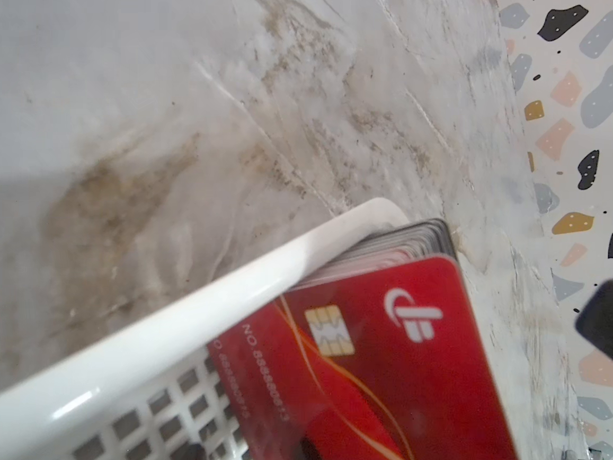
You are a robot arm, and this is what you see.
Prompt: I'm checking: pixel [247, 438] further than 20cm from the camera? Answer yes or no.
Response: No.

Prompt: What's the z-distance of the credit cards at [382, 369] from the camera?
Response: About 7.5cm.

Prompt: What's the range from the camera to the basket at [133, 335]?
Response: About 4.8cm.

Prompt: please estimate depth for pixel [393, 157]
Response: About 21.3cm.

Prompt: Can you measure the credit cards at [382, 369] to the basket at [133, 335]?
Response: About 5.0cm.

